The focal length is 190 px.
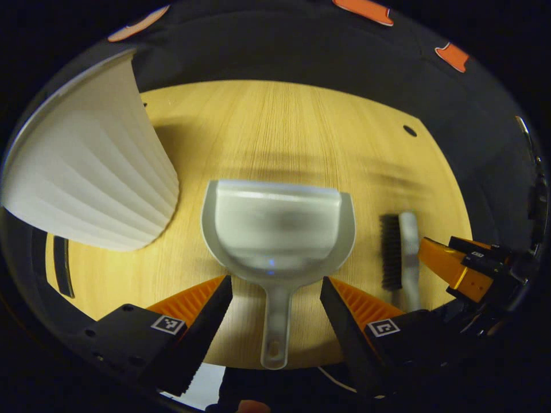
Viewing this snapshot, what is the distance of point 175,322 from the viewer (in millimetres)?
67

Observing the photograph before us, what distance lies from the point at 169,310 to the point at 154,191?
0.148 metres

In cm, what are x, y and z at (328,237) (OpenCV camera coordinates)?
(7.0, 4.7, 23.1)

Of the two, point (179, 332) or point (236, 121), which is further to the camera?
point (236, 121)

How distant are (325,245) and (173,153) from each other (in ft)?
0.995

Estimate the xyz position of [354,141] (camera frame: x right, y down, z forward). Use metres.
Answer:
(0.159, -0.147, 0.323)

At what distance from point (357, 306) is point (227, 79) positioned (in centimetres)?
63.1

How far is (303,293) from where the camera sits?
7.83 inches

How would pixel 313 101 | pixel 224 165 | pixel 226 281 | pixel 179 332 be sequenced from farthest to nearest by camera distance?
pixel 313 101, pixel 224 165, pixel 226 281, pixel 179 332

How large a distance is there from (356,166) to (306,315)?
276 millimetres

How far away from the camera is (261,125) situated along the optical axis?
322 millimetres

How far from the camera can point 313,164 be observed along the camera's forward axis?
11.31 inches

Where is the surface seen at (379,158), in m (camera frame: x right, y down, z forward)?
(0.205, -0.110, 0.310)

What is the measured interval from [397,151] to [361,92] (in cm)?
25.3

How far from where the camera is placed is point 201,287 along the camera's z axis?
0.119 meters

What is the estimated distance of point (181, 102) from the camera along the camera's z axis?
1.179 ft

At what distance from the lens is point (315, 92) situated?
403 millimetres

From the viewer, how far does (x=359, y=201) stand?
264 mm

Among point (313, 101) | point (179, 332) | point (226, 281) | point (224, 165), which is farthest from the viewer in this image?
point (313, 101)

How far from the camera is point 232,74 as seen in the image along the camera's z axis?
1.291 feet

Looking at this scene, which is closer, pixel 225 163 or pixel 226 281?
pixel 226 281

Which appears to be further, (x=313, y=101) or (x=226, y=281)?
(x=313, y=101)

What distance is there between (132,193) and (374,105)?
23.90 inches
